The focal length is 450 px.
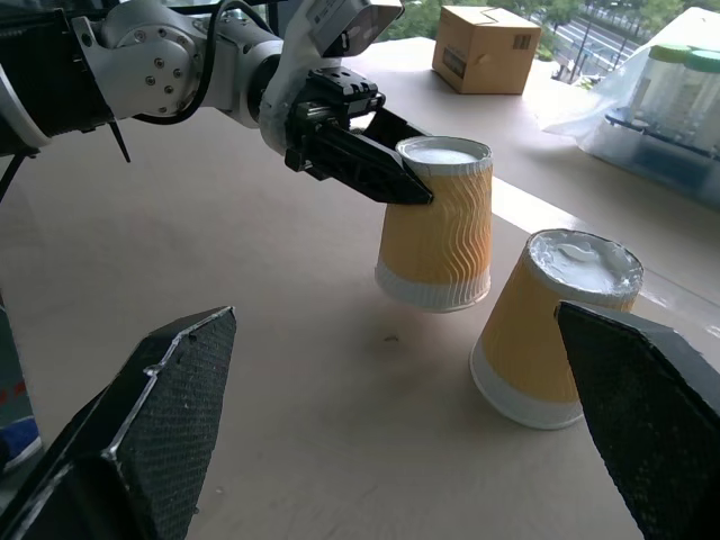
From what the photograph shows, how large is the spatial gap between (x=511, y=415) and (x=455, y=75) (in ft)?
1.681

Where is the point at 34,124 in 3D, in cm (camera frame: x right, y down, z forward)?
(-17.7, -8.0, 24.3)

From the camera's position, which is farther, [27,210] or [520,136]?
[520,136]

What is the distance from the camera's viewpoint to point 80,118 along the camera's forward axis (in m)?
0.257

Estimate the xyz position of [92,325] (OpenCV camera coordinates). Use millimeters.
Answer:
(-155, 33, 261)

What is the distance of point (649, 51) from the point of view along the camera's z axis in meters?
0.414

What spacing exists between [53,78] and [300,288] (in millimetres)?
182

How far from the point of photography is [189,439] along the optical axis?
0.074 meters

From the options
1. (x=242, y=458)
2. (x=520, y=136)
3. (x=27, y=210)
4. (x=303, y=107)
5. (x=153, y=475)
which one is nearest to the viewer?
(x=153, y=475)

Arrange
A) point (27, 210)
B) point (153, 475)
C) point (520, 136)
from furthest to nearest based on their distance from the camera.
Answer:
point (520, 136) > point (27, 210) > point (153, 475)

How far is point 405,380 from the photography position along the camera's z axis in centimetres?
24.6

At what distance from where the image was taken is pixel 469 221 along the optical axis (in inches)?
9.46

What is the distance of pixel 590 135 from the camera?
475 mm

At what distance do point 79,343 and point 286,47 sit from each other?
20.5cm

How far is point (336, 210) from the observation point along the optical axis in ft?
1.209

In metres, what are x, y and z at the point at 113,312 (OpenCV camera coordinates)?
(-0.148, 0.026, 0.270)

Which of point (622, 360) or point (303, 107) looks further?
point (303, 107)

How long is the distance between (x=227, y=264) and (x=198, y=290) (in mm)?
30

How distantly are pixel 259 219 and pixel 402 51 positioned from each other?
0.550 meters

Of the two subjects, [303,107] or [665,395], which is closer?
[665,395]

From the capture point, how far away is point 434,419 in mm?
228

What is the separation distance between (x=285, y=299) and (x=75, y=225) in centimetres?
18.1

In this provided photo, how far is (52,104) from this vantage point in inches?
9.61
